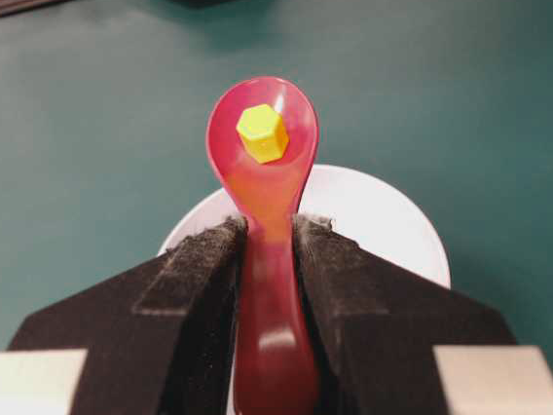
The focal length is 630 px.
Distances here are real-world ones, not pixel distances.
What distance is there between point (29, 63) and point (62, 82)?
0.056 metres

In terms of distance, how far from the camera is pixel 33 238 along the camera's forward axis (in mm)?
455

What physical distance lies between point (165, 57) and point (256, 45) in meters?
0.084

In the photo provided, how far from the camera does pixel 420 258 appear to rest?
0.326 metres

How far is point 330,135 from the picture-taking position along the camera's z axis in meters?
0.469

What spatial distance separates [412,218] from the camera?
12.93 inches

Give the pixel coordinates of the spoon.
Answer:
(264, 215)

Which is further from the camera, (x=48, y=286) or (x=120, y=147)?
(x=120, y=147)

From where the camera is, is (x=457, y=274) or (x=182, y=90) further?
(x=182, y=90)

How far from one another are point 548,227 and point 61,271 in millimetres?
317

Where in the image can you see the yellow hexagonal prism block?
[261, 132]

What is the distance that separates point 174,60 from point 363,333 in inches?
20.12

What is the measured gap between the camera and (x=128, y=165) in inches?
19.18

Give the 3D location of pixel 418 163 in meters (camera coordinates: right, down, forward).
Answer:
(0.098, -0.031, 0.437)

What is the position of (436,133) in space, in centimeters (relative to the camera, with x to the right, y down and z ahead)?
(11.4, -5.2, 45.2)

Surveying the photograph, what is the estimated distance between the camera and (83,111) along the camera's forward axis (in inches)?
21.23

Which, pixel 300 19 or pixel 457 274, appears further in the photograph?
pixel 300 19

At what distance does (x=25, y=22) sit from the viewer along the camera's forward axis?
0.650 meters

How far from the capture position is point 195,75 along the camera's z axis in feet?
1.788
